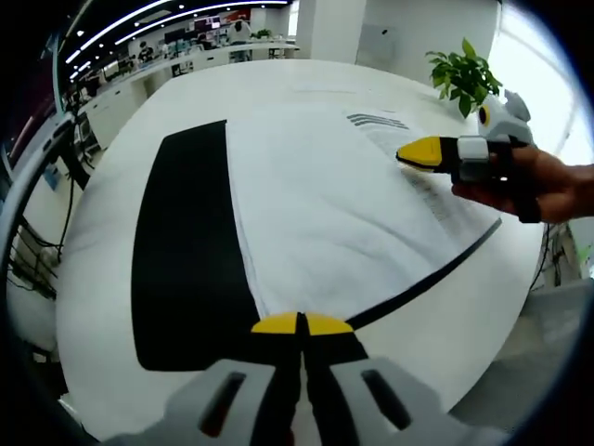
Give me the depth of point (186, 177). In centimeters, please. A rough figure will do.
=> About 19 centimeters.
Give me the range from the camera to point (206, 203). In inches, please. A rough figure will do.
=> About 7 inches.
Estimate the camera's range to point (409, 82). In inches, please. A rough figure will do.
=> About 31 inches.
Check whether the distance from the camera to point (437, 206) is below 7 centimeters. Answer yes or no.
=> No.
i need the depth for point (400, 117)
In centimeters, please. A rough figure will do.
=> About 33 centimeters.
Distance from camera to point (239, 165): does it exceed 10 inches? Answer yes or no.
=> No.
